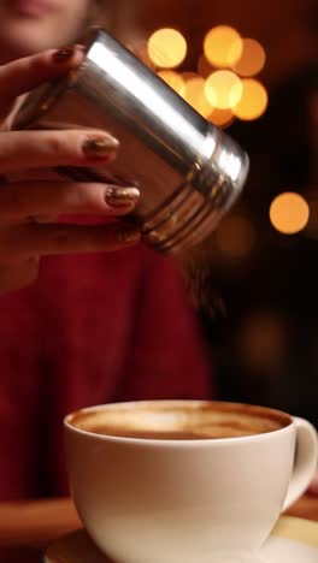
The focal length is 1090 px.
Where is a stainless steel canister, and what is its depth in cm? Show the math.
Location: (148, 142)
Endpoints: (71, 72), (223, 214)
Size in the image = sqrt((223 - 71)**2 + (214 - 72)**2) = 208 px
Real size ~ 8.8 cm
Distance = focal length * real size / size in the image = 1090 * 8.8 / 208 = 46.1 cm
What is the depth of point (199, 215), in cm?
47.6
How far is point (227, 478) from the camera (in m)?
0.426
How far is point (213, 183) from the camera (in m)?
0.470
